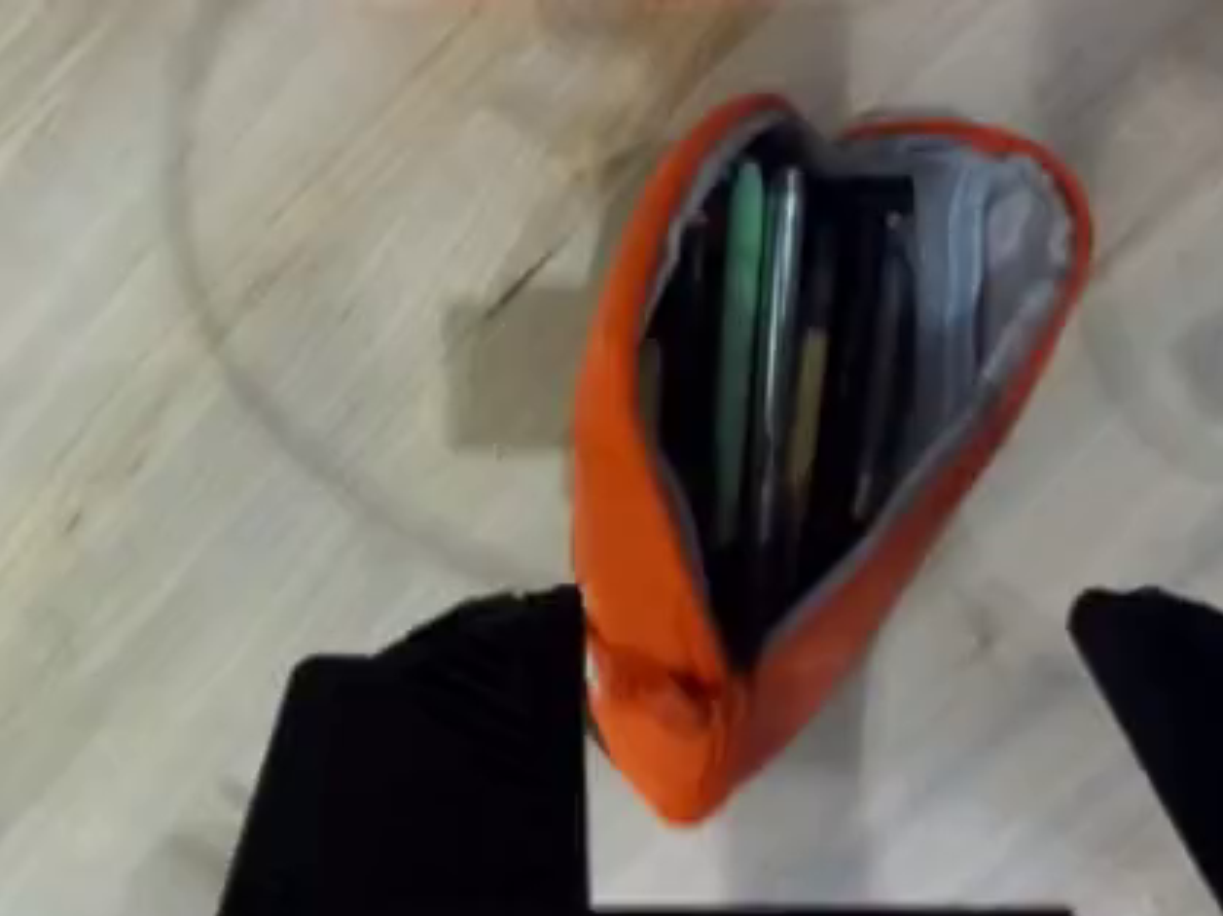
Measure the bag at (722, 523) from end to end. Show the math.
True size ~ 21.5 cm
Endpoints: (609, 750), (923, 121)
Size in pixels = sqrt((923 - 609)**2 + (750 - 121)**2) = 703 px
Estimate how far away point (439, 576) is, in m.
0.374
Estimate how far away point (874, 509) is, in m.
0.337
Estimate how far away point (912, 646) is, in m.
0.387
